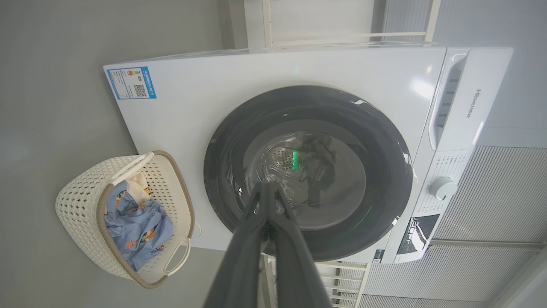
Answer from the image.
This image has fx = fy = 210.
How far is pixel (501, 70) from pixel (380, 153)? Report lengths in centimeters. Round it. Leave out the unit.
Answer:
25
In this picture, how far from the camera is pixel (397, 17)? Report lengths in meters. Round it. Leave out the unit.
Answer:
1.00
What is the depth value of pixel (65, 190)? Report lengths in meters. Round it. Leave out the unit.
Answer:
0.38
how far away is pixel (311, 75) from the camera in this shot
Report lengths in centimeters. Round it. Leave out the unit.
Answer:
40
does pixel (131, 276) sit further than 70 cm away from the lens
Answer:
no
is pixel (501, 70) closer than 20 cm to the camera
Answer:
no
